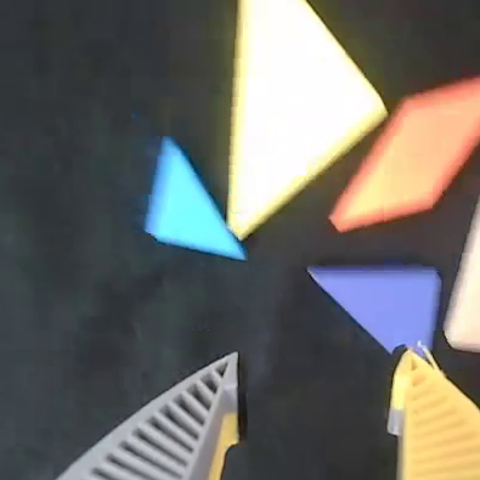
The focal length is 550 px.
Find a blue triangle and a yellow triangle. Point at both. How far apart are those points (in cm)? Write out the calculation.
Blue triangle: pixel (182, 218), depth ≈ 20.1 cm
Yellow triangle: pixel (304, 102), depth ≈ 18.7 cm
Gap in the image plane ≈ 5.7 cm
Depth gap = 20.1 - 18.7 = 1.4 cm
Straight-line distance = √(gap in the image plane² + depth gap²) = √(5.7² + 1.4²) = 5.9 cm
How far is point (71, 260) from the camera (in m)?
0.21
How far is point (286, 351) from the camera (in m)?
0.22
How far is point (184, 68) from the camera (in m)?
0.18
